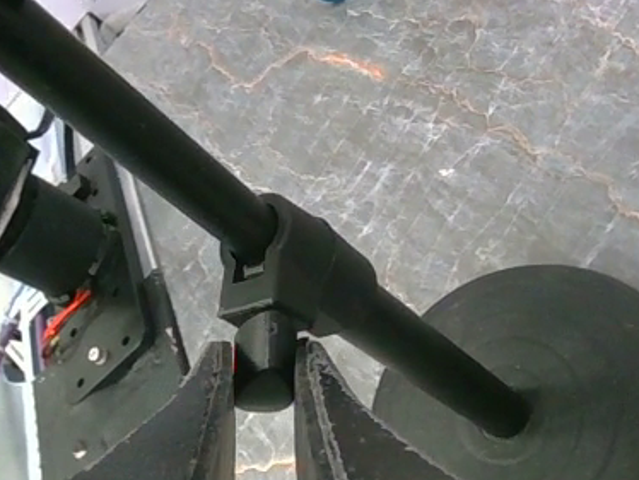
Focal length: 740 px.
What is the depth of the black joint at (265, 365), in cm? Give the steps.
Physical span ≈ 1.9 cm
Edge pixels: (262, 410), (269, 311)
Span in the image = √((269 - 262)² + (410 - 311)²) = 99 px
Distance from the camera = focal length × physical span / span in the image = 740 × 1.9 / 99 = 14.2 cm
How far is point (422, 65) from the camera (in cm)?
35.8
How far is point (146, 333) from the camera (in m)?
0.40
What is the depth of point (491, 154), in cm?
30.9
